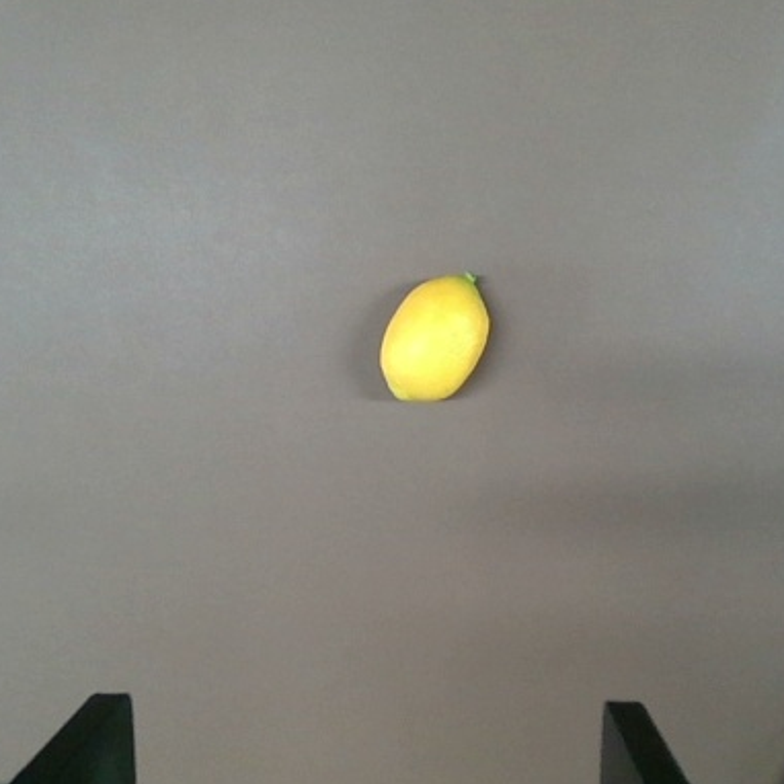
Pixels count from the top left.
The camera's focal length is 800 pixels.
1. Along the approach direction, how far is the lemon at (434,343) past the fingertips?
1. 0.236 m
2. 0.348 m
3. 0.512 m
2
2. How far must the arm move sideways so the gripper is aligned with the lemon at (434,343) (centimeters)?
right: 1.9 cm
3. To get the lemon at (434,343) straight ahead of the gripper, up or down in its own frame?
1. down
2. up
2
